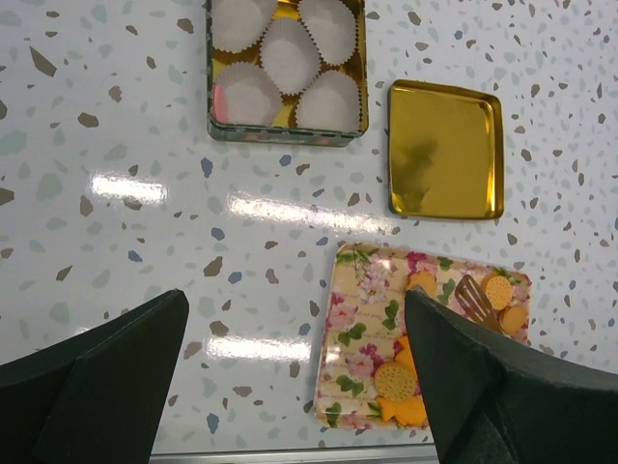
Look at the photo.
Dragging the tray at <445, 140> to the right in the image: toward the centre or away from the centre? Format: JSON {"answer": "away from the centre"}
Would a small move of the gripper to the camera's right take it farther from the flower-shaped orange cookie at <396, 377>? Format: JSON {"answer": "no"}
